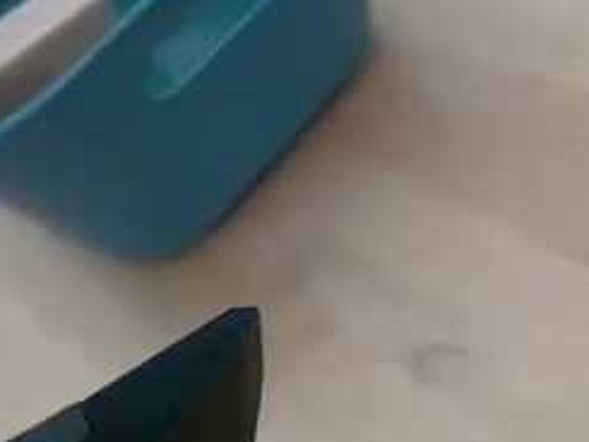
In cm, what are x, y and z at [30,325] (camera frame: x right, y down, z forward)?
(-8.0, 3.2, 24.7)

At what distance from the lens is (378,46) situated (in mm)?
252

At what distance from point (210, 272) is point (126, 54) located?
0.07 meters

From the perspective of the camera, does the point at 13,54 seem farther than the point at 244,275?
Yes

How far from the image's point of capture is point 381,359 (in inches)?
7.63

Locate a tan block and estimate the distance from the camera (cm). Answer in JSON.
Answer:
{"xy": [34, 32], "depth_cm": 28.0}

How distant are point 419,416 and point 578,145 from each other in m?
0.08

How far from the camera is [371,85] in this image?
24.4cm

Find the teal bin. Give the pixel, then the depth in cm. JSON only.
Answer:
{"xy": [253, 32], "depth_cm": 20.2}

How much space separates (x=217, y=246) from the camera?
23.4 cm

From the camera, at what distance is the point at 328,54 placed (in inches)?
8.96

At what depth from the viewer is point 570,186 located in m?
0.20

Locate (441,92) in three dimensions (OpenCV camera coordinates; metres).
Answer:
(0.045, -0.039, 0.231)

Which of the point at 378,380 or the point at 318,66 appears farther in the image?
the point at 318,66

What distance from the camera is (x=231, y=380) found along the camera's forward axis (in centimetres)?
9.0

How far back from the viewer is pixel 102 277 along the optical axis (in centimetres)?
24.6

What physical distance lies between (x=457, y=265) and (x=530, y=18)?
0.287 feet

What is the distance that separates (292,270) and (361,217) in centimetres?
2.4

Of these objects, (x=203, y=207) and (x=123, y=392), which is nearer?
(x=123, y=392)
